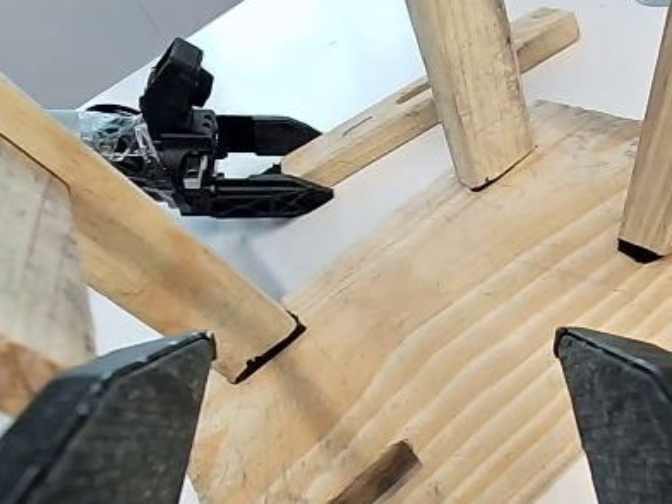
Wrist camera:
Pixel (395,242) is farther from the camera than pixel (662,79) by ten centimetres.
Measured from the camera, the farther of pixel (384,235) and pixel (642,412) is pixel (384,235).
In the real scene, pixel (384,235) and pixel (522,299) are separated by nine centimetres, point to point.
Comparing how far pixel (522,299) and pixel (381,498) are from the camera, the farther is pixel (522,299).
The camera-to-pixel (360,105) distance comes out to forty-two centimetres.
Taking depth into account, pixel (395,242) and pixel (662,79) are twelve centimetres apart.
